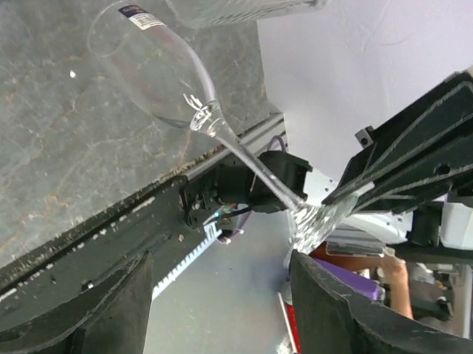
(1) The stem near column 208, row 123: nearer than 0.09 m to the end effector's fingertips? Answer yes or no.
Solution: no
